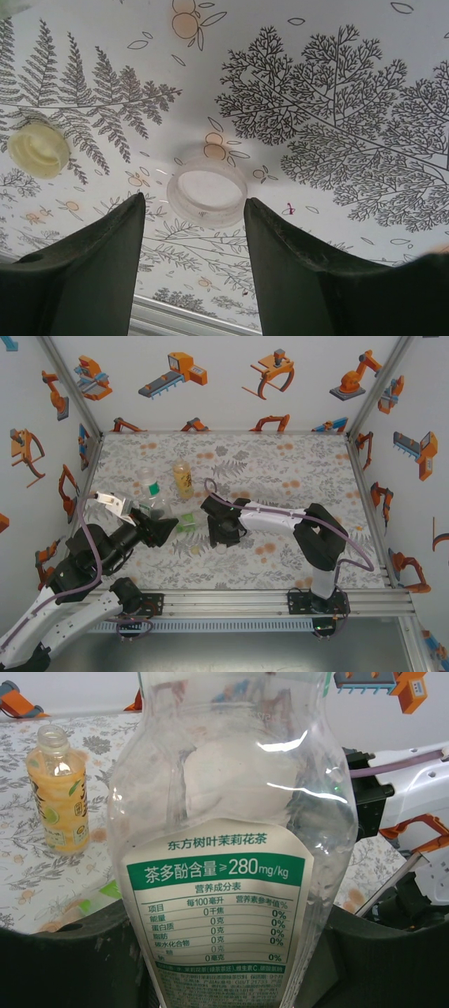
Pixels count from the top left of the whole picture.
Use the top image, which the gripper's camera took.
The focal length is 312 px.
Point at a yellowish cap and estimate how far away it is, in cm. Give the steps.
Pixel: (37, 148)
Opposite edges: (16, 131), (62, 168)
Size in the image = √((62 - 16)² + (168 - 131)²) = 59 px
Real size ≈ 3.0 cm
Distance from the camera = focal length × real size / size in the image = 312 × 3.0 / 59 = 15.9 cm
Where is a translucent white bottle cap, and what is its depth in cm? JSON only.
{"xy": [206, 191], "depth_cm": 17.0}
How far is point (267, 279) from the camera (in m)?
0.10
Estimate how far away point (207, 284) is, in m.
0.23
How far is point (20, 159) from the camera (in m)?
0.17
